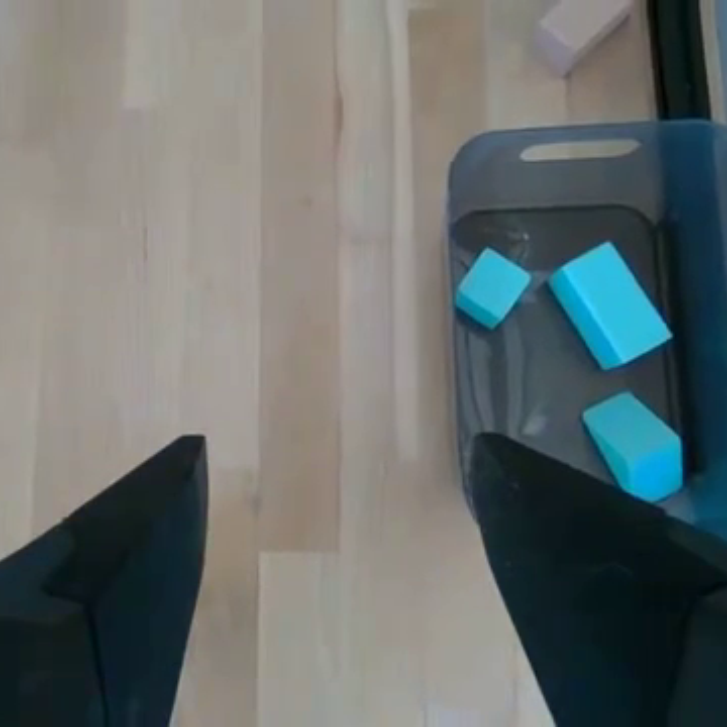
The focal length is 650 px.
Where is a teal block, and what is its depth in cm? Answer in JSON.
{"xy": [612, 314], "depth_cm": 34.8}
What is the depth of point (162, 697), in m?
0.080
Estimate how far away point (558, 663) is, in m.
0.080
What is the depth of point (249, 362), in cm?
40.1
